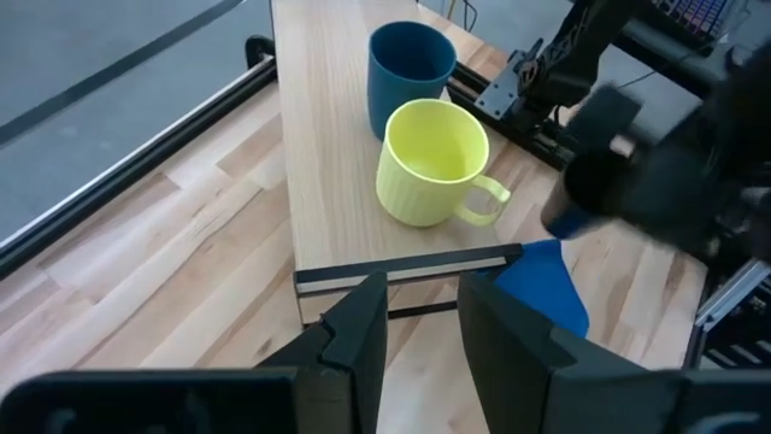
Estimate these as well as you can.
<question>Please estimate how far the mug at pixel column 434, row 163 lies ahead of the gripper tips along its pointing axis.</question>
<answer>27.8 centimeters</answer>
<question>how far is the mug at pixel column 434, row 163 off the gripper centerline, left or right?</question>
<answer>right: 3.3 centimeters</answer>
